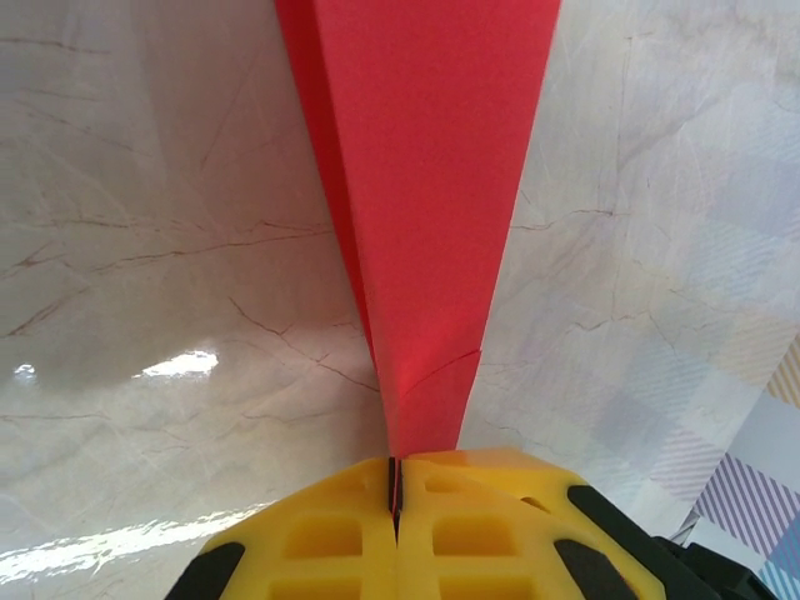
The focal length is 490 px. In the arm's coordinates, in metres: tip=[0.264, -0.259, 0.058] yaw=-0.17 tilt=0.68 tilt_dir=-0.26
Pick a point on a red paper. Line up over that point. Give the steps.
Red paper: pixel (425, 188)
Spot straight below the gripper: (292, 383)
Offset right in the picture: about 0.037 m
Offset up in the picture: about 0.043 m
Picture right, in the arm's axes = (cos(yaw), sin(yaw)) = (cos(-0.17), sin(-0.17)) = (0.986, -0.169)
Picture up, in the arm's axes = (-sin(yaw), cos(yaw)) = (0.169, 0.986)
Move = offset right * picture right + offset up * picture up = 0.037 * (0.986, -0.169) + 0.043 * (0.169, 0.986) = (0.044, 0.036) m
Goal = tip + move = (0.264, -0.259) + (0.044, 0.036) = (0.308, -0.223) m
Length of the move = sqrt(0.044^2 + 0.036^2) = 0.057 m
Lined up to begin with (within 0.02 m)? 0.057 >= 0.02, so no
